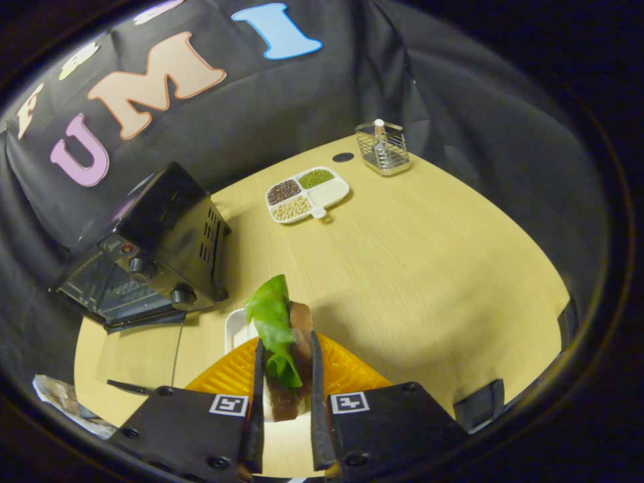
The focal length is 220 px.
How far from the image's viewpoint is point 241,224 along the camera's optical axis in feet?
1.390

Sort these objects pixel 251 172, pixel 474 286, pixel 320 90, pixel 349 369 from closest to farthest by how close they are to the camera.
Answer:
pixel 349 369 → pixel 474 286 → pixel 320 90 → pixel 251 172

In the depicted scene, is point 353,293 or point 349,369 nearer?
point 349,369

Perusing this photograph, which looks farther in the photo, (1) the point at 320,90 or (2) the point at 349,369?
(1) the point at 320,90

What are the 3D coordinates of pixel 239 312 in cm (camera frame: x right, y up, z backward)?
(-9.2, -9.4, -22.8)

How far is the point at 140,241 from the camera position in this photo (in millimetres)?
174

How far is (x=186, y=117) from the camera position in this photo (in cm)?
43.2

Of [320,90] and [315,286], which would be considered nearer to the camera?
[315,286]

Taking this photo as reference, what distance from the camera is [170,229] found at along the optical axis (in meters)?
0.235

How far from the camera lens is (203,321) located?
10.89 inches

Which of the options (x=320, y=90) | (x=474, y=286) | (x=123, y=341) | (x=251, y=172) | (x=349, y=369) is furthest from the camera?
(x=251, y=172)

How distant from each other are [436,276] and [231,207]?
1.499 ft

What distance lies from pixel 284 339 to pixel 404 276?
0.634 feet

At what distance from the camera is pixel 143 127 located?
15.36 inches

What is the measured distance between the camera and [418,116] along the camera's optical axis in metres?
0.623

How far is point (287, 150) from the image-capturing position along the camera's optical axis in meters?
0.613

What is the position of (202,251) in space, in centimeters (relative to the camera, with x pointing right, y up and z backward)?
(-18.0, -1.6, -29.7)

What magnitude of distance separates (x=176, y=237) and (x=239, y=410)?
26.5 cm

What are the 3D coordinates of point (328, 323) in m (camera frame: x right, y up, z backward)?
(0.010, -0.109, -0.243)

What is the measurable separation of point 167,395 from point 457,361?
25.6 centimetres

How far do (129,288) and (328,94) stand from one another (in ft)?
2.485

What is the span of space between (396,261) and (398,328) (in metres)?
0.098

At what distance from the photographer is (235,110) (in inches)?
18.44
